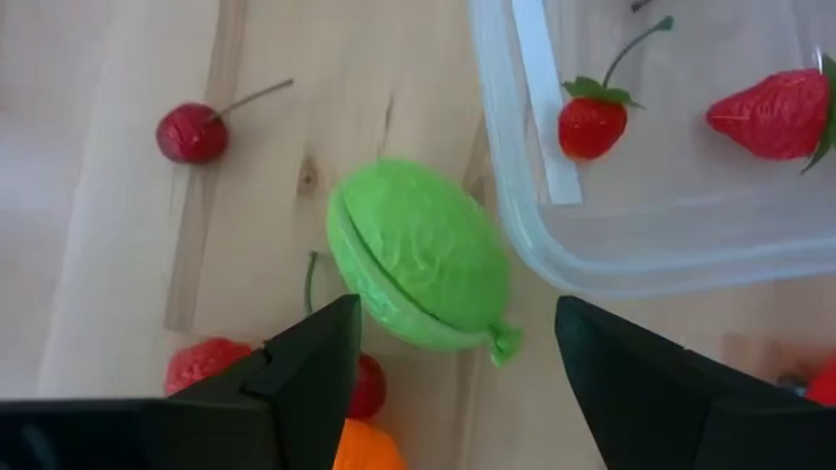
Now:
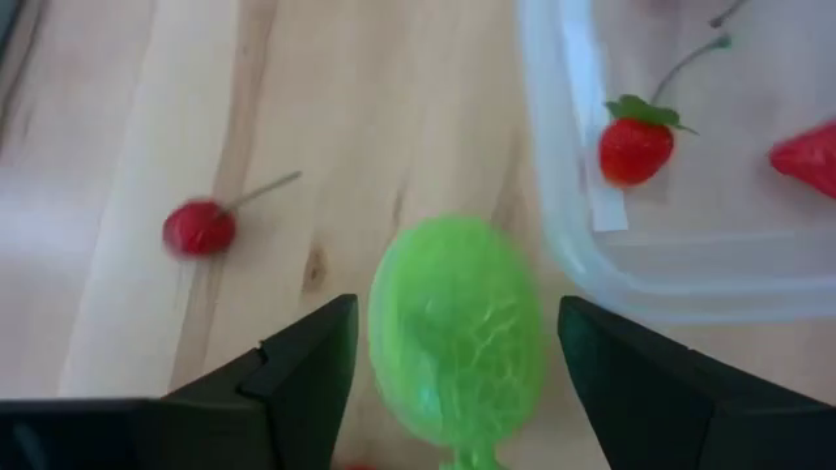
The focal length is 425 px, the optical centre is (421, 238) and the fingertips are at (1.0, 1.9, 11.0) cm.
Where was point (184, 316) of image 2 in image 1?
[181, 221]
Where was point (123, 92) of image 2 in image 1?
out of view
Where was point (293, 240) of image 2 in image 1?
[284, 150]
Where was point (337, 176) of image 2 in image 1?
[328, 86]
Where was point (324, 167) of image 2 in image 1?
[313, 76]
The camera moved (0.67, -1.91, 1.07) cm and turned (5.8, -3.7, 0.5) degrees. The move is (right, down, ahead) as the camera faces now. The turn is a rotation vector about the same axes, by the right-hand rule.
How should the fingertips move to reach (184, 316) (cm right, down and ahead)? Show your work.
In image 1: (181, 221)
Lens distortion: small
Without the rotation = (181, 221) rotated by (-5.8, 3.7, -0.5) degrees = (216, 266)
Disparity in y = 266 - 316 = -50 px
Pixels from centre = 266 - 238 = 28 px
Depth = (focal length × move down - pixels from centre × move ahead) / disparity = (425 × (-1.91) - 28 × 1.07) / (-50) = (-811.75 - 29.96) / (-50) = -841.71 / (-50) = 16.8 cm
Right of the camera = (x - centre x) × depth / focal length = (184 - 421) × 16.8 / 425 = -9.4 cm
Down from the camera = (y - centre y) × depth / focal length = (316 - 238) × 16.8 / 425 = 3.1 cm
From the fingertips = (right, down, depth) - fingertips = (-9.4, 3.1, 16.8) - (1.0, 1.9, 11.0) = (-10.4, 1.2, 5.8) cm
Between the fingers? no
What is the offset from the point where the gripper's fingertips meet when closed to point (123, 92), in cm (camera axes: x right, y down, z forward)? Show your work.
In image 1: out of view, so can't triangulate
Depth ≈ 17.9 cm
Right of the camera ≈ -12.8 cm
Down from the camera ≈ -6.3 cm
From the fingertips = (right, down, depth) - fingertips = (-12.8, -6.3, 17.9) - (1.0, 1.9, 11.0) = (-13.8, -8.2, 6.9) cm
Between the fingers? no
